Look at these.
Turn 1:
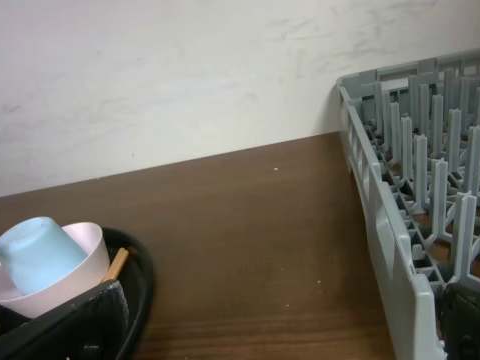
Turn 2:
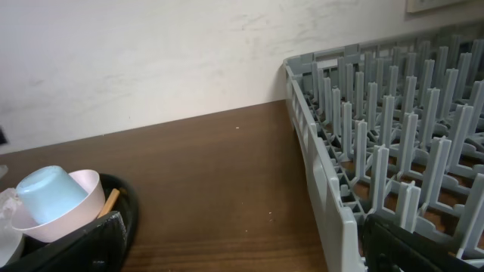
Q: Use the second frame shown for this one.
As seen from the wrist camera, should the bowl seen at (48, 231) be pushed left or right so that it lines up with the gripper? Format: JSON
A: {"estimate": "right"}
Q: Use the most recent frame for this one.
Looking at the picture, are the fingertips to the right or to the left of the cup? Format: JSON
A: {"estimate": "right"}
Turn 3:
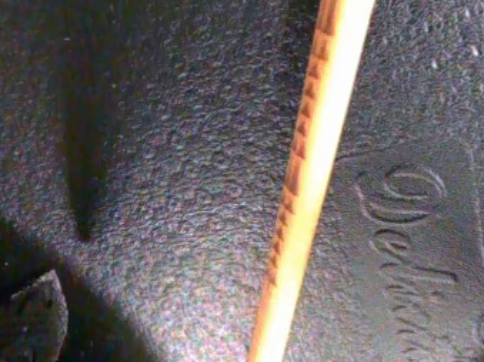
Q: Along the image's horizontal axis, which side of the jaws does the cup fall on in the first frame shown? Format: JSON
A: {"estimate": "left"}
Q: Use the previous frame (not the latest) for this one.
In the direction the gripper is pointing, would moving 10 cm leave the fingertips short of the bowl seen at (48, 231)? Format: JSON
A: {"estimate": true}
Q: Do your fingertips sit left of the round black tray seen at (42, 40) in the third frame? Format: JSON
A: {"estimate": false}
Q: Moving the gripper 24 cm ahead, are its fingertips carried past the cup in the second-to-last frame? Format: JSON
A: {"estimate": true}
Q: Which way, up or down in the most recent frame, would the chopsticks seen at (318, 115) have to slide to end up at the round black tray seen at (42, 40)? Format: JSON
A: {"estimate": "up"}
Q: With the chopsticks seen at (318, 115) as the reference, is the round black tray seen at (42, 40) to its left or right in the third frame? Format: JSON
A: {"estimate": "left"}
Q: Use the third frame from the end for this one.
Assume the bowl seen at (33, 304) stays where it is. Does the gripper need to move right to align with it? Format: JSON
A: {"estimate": false}
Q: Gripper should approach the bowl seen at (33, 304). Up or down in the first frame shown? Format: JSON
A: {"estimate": "down"}
